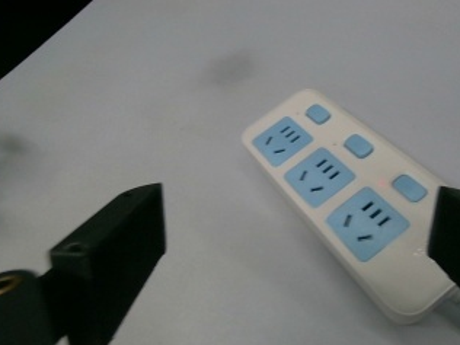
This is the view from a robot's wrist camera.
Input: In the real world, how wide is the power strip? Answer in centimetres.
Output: ~7.1 cm
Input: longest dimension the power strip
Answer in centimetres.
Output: ~16.2 cm
